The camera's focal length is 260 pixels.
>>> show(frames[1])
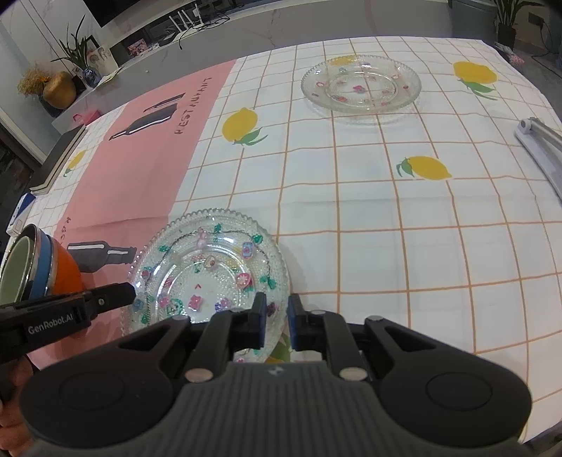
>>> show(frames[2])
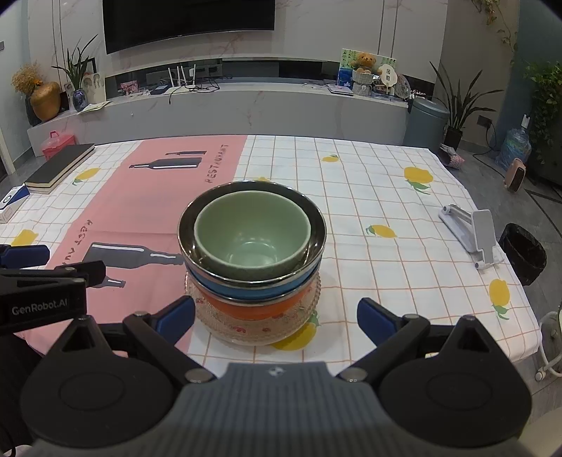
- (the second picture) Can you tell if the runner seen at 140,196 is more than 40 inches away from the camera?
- no
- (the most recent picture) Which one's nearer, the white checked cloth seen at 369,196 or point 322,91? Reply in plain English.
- Measured from the camera, the closer of the white checked cloth seen at 369,196 and point 322,91 is the white checked cloth seen at 369,196.
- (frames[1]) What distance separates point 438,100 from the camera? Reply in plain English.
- Relative to the camera, point 438,100 sits at a depth of 9.3 inches.
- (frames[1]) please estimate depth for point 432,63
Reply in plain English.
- The camera depth at point 432,63 is 10.8 inches.
